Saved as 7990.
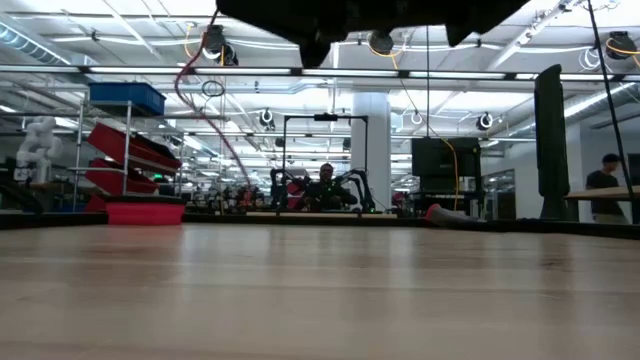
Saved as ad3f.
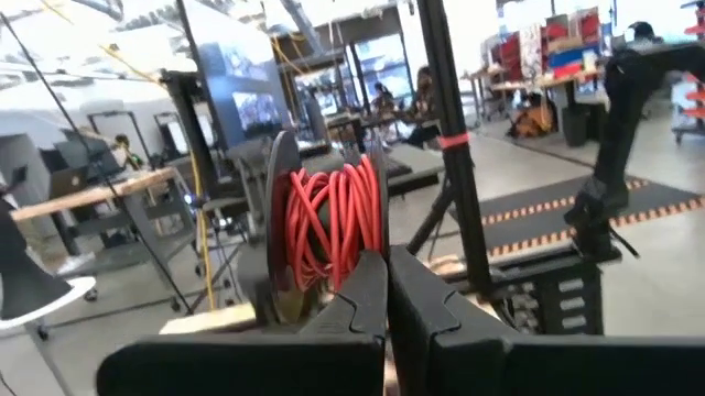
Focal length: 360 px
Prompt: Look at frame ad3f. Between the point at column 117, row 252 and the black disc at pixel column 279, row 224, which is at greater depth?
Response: The point at column 117, row 252 is more distant.

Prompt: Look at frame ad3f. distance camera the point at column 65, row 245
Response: 11.2 feet from the camera.

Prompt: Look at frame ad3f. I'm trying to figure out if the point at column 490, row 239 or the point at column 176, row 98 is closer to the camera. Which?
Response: The closer one is the point at column 176, row 98.

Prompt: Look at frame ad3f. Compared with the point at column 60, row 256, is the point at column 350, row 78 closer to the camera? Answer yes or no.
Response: No

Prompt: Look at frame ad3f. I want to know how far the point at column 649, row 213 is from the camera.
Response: Its depth is about 7.9 feet.

